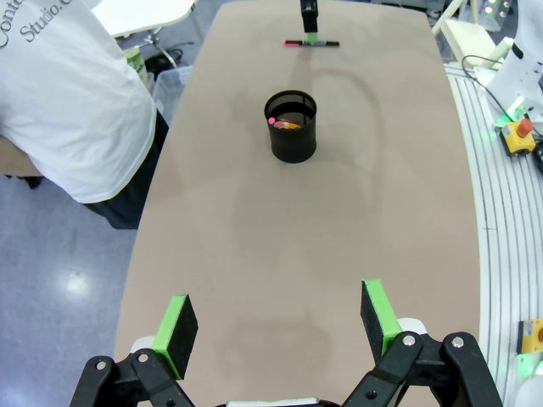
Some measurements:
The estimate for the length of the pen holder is 124 mm.
